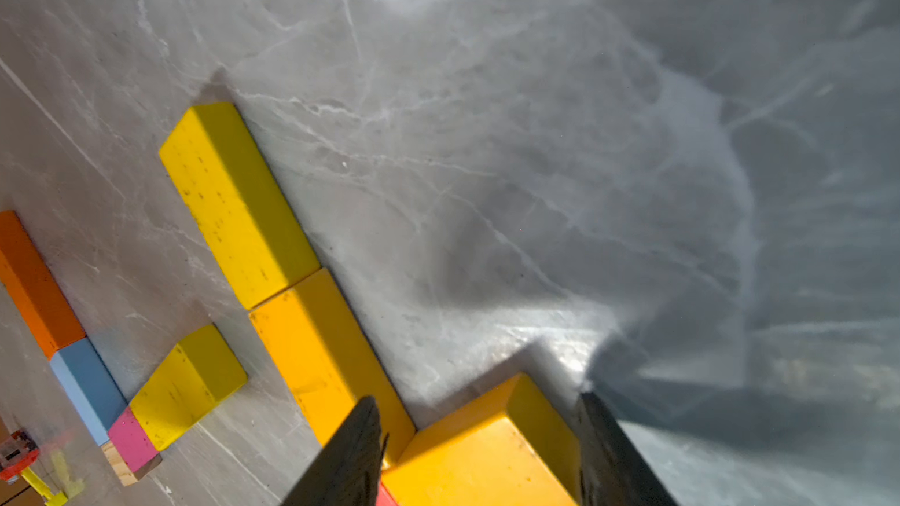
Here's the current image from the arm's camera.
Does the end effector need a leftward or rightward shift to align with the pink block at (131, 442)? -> left
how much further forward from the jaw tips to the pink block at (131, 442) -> 7.5 centimeters
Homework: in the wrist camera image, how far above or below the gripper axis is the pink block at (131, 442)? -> down by 12.8 centimeters
